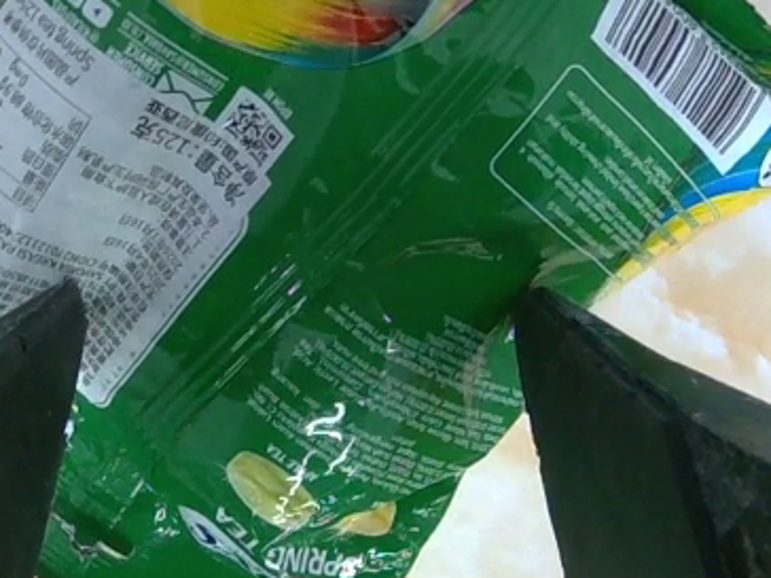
Looking down the gripper's axis, the fingertips are behind the green packet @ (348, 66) by 1.8 centimeters.
Seen from the wrist camera, the green packet is offset from the fingertips by 0.7 centimeters to the right.
